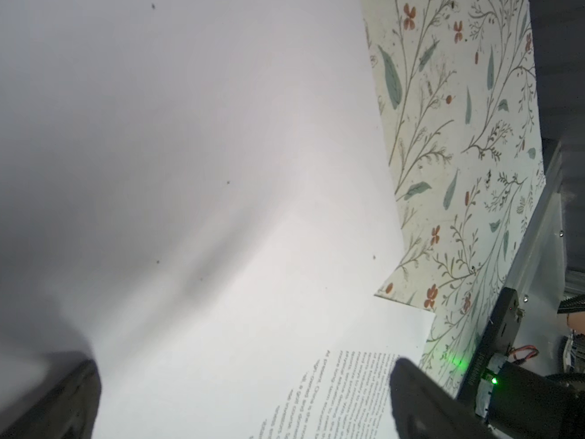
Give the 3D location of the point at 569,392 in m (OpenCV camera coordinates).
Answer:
(0.239, 0.141, 0.315)

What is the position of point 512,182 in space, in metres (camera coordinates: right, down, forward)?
(0.219, -0.036, 0.346)

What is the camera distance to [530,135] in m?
0.361

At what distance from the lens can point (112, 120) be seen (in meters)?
0.081

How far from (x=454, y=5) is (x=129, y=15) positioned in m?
0.214

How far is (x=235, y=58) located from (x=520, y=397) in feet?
1.235

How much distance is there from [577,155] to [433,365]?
0.373m

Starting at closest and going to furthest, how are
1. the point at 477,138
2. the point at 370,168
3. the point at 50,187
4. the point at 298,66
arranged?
the point at 50,187
the point at 298,66
the point at 370,168
the point at 477,138

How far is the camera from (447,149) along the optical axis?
0.770ft

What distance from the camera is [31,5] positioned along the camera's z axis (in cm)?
6.4

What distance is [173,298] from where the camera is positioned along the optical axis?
0.341ft

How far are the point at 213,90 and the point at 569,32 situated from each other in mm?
441

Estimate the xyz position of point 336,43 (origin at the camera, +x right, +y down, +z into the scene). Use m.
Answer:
(0.019, -0.077, 0.141)

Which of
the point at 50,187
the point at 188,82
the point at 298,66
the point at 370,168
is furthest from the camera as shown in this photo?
the point at 370,168

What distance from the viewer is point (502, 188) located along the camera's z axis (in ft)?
1.075

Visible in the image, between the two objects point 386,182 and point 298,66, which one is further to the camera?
point 386,182

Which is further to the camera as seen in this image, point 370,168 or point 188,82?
point 370,168

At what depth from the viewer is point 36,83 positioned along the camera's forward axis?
0.219 ft

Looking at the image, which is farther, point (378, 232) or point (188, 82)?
point (378, 232)

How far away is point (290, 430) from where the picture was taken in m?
0.162

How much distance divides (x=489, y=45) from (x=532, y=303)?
364mm

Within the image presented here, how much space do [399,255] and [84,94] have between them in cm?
19.5

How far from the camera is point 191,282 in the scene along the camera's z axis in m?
0.108
